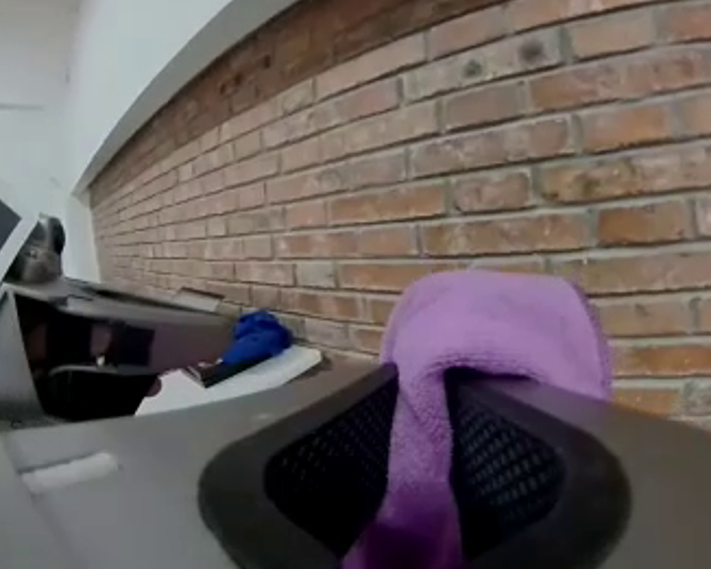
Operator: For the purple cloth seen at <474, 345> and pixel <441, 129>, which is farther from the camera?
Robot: Pixel <441, 129>
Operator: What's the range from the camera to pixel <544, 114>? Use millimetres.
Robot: About 316 millimetres
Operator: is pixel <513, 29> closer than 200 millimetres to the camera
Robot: Nope
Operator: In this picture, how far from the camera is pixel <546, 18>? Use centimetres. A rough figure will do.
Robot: About 27 centimetres
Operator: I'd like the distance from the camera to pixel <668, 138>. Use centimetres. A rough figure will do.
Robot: About 23 centimetres
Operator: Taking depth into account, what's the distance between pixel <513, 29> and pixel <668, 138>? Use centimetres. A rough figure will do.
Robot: About 24 centimetres
